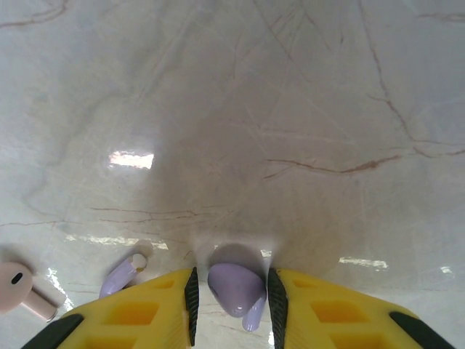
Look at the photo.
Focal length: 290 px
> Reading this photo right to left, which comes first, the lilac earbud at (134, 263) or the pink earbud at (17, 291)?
The lilac earbud.
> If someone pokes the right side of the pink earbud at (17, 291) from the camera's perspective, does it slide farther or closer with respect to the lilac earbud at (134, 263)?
Farther.
